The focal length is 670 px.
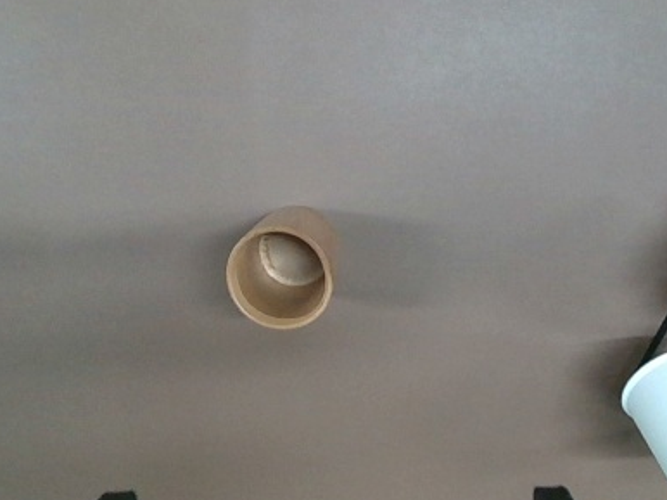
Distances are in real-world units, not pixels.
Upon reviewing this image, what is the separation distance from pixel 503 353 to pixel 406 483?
16.8 centimetres

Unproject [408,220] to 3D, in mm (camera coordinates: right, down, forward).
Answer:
(71, -27, 622)

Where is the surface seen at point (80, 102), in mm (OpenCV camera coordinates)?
(-227, -132, 620)

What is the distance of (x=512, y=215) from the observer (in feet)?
2.017

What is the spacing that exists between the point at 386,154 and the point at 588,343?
26.9 centimetres

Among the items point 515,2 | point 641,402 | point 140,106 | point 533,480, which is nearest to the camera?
point 641,402

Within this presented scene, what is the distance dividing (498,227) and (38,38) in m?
0.447

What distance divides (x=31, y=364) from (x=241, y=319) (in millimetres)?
212

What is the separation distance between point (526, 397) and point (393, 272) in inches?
7.22

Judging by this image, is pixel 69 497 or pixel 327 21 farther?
pixel 69 497

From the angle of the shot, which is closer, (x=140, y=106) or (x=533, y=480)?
(x=140, y=106)

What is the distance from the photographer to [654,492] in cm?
66.2

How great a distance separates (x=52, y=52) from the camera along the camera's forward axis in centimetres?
61.2

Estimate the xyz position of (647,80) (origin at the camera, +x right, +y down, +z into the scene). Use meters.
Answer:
(0.283, -0.153, 0.583)

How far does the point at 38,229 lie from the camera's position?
2.117 feet

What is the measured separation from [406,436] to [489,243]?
8.34 inches

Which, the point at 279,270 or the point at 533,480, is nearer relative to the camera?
the point at 279,270

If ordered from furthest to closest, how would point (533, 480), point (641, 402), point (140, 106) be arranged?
point (533, 480), point (140, 106), point (641, 402)

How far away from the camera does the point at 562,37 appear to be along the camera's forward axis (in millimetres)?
580

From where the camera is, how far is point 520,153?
0.603m

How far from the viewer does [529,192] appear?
2.000ft

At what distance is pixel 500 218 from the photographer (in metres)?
0.616

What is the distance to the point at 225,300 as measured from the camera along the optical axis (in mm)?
649
